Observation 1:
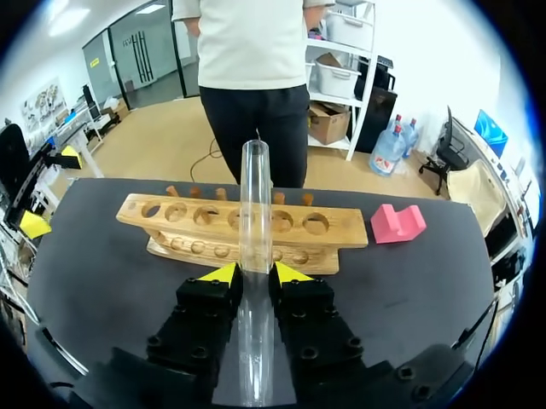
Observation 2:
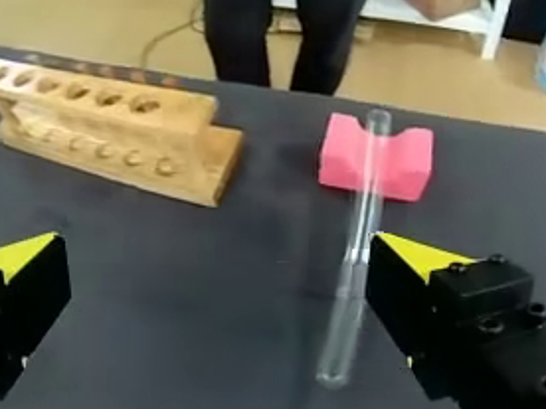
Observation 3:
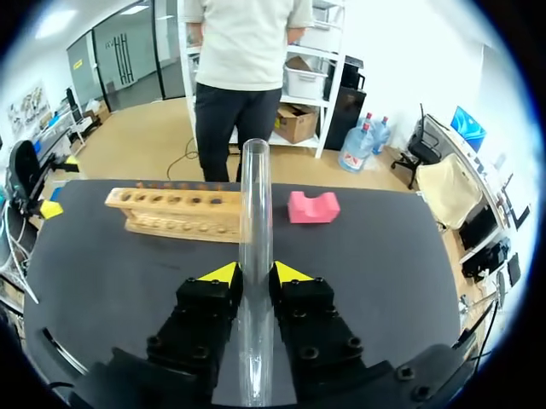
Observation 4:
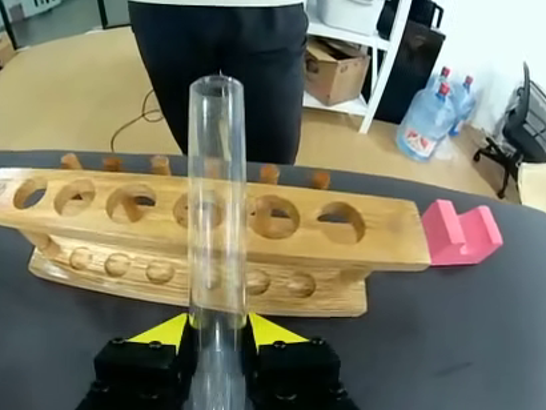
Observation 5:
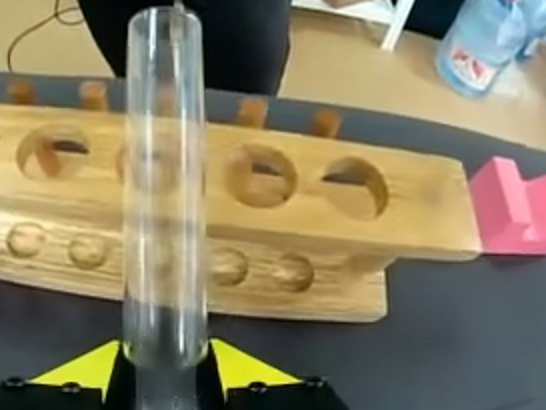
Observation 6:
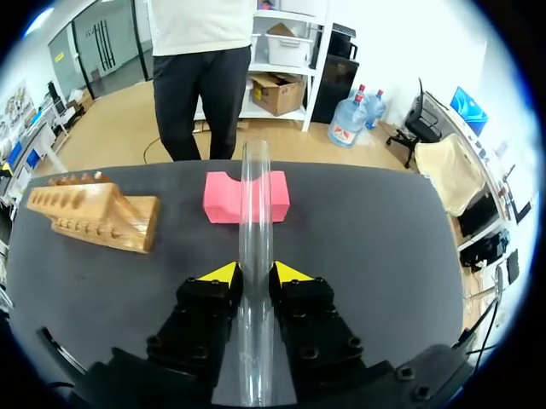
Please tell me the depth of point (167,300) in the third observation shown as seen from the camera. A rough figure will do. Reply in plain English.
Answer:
Somewhere near 21 cm.
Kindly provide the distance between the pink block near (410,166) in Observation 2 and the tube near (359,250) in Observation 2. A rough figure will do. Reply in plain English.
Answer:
approx 7 cm
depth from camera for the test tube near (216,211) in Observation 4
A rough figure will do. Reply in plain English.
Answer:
The camera is 10 cm from the test tube near (216,211) in Observation 4.
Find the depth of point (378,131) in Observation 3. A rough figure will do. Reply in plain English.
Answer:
Its depth is about 155 cm.
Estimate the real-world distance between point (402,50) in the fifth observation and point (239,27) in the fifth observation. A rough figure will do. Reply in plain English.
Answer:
~119 cm
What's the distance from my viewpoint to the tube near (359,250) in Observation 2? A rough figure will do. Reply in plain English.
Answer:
Looks like 29 cm.
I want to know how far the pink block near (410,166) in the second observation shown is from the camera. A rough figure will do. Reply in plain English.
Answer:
That's 29 cm.
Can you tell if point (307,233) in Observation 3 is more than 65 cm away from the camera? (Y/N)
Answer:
N
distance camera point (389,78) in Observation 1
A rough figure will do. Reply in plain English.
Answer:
Roughly 103 cm.
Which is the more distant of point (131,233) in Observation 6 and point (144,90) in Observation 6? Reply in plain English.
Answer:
Probably point (144,90) in Observation 6.
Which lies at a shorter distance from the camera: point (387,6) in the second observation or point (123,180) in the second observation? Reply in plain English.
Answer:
I'd say point (123,180) in the second observation.
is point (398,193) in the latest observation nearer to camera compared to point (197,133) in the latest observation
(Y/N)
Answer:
Y
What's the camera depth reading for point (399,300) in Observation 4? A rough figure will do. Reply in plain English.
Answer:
Around 19 cm.
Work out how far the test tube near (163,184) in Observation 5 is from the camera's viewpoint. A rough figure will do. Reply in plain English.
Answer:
Roughly 10 cm from the viewpoint.
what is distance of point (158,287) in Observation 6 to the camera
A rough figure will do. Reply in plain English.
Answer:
Roughly 15 cm from the viewpoint.
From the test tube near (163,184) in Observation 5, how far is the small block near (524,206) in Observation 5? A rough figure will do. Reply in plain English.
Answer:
The distance is about 20 cm.
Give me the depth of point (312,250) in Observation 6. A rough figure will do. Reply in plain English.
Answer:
18 cm from the camera.
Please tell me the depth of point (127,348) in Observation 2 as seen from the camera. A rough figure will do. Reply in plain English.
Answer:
Depth: 26 cm.
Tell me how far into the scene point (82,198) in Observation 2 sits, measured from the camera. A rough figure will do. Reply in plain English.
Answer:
That's 32 cm.
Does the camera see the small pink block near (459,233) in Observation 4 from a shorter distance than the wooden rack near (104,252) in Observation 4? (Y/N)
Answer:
N
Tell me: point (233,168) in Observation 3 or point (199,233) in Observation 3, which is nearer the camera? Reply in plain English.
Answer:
It looks like point (199,233) in Observation 3 is nearer.
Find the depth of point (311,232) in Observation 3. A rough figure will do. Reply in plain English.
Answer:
30 cm from the camera.
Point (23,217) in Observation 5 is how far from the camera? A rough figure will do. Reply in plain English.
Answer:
16 cm.
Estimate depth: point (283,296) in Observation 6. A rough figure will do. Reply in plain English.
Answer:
7 cm or so.
